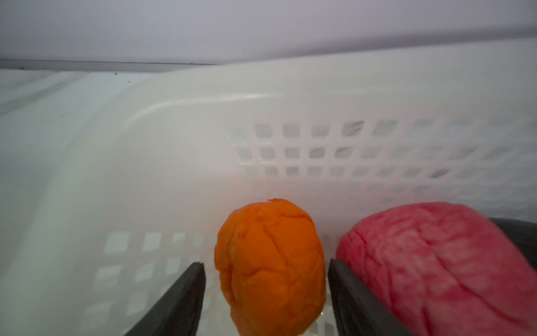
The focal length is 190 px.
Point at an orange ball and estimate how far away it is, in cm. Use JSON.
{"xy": [269, 254], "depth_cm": 7.6}
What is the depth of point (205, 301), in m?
0.105
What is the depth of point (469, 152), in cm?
6.9
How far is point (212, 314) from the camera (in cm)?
10.9
